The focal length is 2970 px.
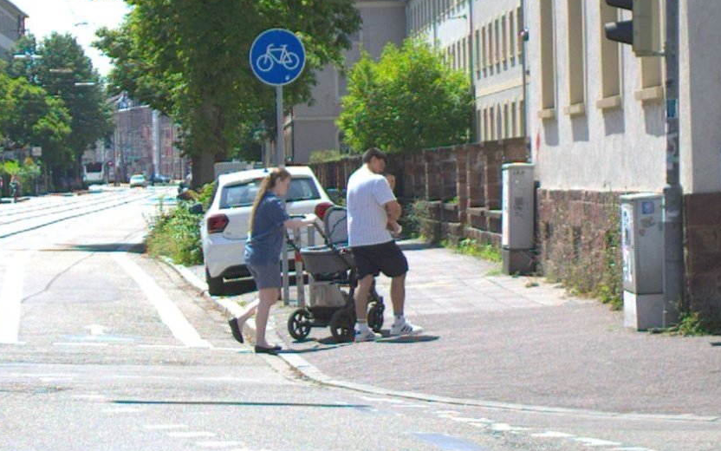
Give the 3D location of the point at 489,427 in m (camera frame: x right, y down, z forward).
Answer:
(0.78, 1.21, 18.04)

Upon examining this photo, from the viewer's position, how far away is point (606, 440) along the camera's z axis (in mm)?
17080

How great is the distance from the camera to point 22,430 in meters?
17.2

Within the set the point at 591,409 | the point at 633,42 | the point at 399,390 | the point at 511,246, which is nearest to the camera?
the point at 591,409

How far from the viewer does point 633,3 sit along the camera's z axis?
2871cm

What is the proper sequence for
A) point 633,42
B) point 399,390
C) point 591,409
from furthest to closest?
point 633,42 → point 399,390 → point 591,409

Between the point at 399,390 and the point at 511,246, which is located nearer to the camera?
the point at 399,390

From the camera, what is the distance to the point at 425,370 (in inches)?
900

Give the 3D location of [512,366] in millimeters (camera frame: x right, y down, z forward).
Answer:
(1158, 1065, 22727)

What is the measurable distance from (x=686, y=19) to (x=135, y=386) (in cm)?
615

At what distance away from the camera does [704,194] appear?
77.4 feet

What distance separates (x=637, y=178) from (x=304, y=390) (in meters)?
8.08

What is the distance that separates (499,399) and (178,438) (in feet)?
13.4

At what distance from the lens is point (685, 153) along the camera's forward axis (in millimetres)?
25178

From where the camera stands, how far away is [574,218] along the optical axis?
111ft

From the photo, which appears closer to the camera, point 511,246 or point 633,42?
point 633,42

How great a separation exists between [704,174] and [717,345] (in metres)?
1.75

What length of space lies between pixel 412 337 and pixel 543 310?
6.71 feet

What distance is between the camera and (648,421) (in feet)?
62.0

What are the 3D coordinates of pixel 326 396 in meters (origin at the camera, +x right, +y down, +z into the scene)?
(-0.23, 1.18, 20.53)

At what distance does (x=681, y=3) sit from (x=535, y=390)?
6.27m

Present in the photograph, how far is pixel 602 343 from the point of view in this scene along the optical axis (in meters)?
23.3
